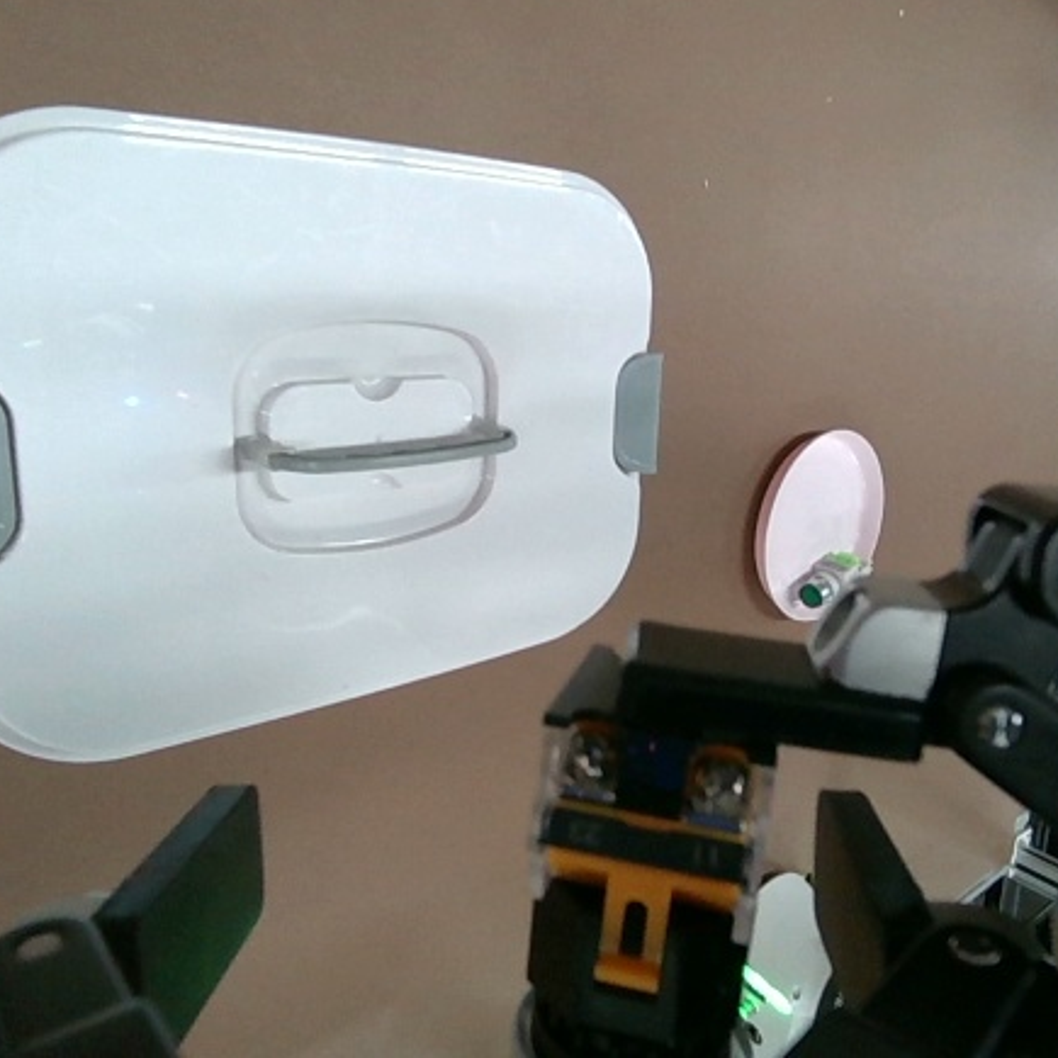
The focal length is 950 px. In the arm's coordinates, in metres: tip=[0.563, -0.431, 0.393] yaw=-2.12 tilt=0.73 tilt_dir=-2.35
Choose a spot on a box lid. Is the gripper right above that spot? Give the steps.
Box lid: pixel (276, 429)
Where the gripper would land: (536, 841)
Gap right in the picture ≈ 0.060 m (measured in the arm's xy plane; from this camera angle, the point appears left of the landing spot)
Gap up in the picture ≈ 0.033 m
Picture right, in the arm's axes = (cos(yaw), sin(yaw)) = (cos(-2.12), sin(-2.12)) = (-0.522, -0.853)
Picture up, in the arm's axes = (-sin(yaw), cos(yaw)) = (0.853, -0.522)
Move = gap right × picture right + gap up × picture up = 0.060 × (-0.522, -0.853) + 0.033 × (0.853, -0.522) = (-0.003, -0.068) m
Target = tip + move = (0.563, -0.431) + (-0.003, -0.068) = (0.560, -0.499) m
Length of the move = √((-0.003)² + (-0.068)²) = 0.068 m
Lined up (within 0.02 m)? 0.068 ≥ 0.02, so no
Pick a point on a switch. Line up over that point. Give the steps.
Switch: pixel (650, 876)
Where the gripper would land: (536, 841)
Gap right in the picture ≈ 0.010 m
Gap up in the picture ≈ -0.003 m
Picture right, in the arm's axes = (cos(yaw), sin(yaw)) = (cos(-2.12), sin(-2.12)) = (-0.522, -0.853)
Picture up, in the arm's axes = (-sin(yaw), cos(yaw)) = (0.853, -0.522)
Move = gap right × picture right + gap up × picture up = 0.010 × (-0.522, -0.853) + (-0.003) × (0.853, -0.522) = (-0.008, -0.007) m
Target = tip + move = (0.563, -0.431) + (-0.008, -0.007) = (0.555, -0.438) m
Length of the move = √((-0.008)² + (-0.007)²) = 0.011 m
Lined up before moving (within 0.02 m)? 0.011 < 0.02, so yes
